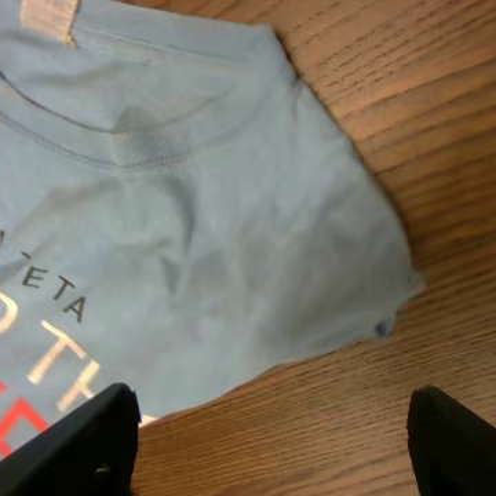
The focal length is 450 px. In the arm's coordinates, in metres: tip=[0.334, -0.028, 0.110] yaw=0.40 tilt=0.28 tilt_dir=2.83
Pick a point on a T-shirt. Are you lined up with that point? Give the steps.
T-shirt: at (117, 222)
Where the gripper would land: (328, 259)
Offset right in the picture: about -0.109 m
Offset up in the picture: about 0.011 m
Picture right, in the arm's axes = (cos(yaw), sin(yaw)) = (cos(0.40), sin(0.40)) = (0.921, 0.389)
Picture up, in the arm's axes = (-sin(yaw), cos(yaw)) = (-0.389, 0.921)
Move = offset right * picture right + offset up * picture up = -0.109 * (0.921, 0.389) + 0.011 * (-0.389, 0.921) = (-0.105, -0.032) m
New position = tip + move = (0.334, -0.028) + (-0.105, -0.032) = (0.229, -0.060) m
Length of the move = sqrt((-0.105)^2 + (-0.032)^2) = 0.110 m
Lined up (within 0.02 m)? 0.110 >= 0.02, so no
